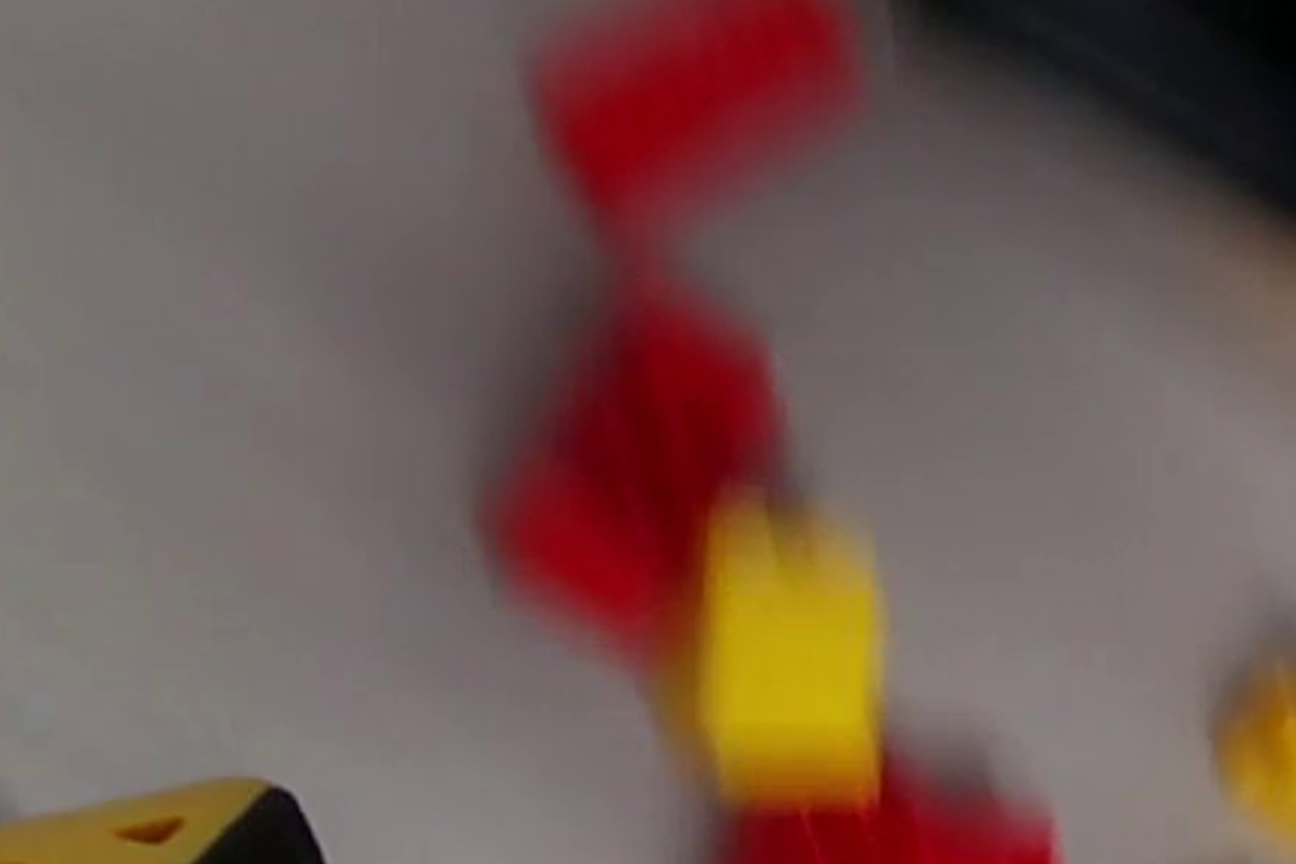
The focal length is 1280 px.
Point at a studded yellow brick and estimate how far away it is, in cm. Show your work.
Location: (774, 672)
Opposite edges: (678, 651), (880, 651)
Size in pixels = 880 - 678 = 202 px
Physical size ≈ 3.7 cm
Distance = focal length * physical size / size in pixels = 1280 * 3.7 / 202 = 23.4 cm
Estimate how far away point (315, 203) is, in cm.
22.9
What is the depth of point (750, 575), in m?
0.220
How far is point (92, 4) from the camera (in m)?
0.216
